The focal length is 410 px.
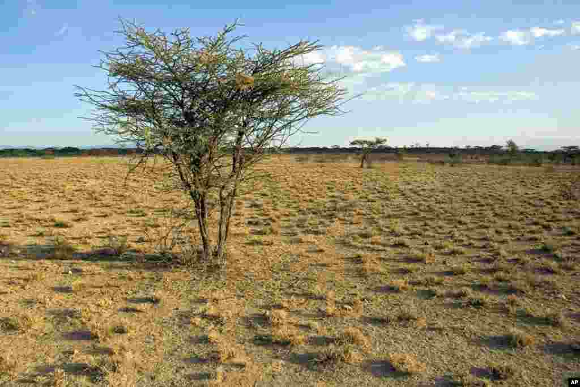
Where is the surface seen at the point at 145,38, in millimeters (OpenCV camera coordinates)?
(-2253, -2417, 6340)

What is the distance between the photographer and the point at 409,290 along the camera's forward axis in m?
6.75

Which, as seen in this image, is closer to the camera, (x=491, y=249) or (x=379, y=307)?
(x=379, y=307)

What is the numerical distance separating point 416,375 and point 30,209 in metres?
15.8

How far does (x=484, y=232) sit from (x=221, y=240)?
775 centimetres

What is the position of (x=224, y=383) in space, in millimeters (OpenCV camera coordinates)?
(-642, 1853, 3949)

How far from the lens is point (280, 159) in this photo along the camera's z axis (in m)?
8.12

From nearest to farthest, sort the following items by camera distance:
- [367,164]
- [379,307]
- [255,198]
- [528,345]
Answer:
1. [528,345]
2. [379,307]
3. [255,198]
4. [367,164]

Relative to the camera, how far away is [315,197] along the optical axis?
1995 centimetres

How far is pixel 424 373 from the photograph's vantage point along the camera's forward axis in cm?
418

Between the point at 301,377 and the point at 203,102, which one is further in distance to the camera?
the point at 203,102

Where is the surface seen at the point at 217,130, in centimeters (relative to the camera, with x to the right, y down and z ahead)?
(-120, -104, 671)

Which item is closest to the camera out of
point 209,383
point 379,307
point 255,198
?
point 209,383

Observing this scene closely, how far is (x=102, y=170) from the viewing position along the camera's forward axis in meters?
38.8

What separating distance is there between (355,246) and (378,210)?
20.4 ft

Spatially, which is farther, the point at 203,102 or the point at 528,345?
the point at 203,102

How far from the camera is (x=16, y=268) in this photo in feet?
24.9

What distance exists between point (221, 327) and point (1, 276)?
458cm

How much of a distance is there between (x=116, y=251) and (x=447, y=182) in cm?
2415

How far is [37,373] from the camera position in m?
4.10

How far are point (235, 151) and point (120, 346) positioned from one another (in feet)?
12.3

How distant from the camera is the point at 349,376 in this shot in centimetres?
412

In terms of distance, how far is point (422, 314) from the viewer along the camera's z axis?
5770 mm
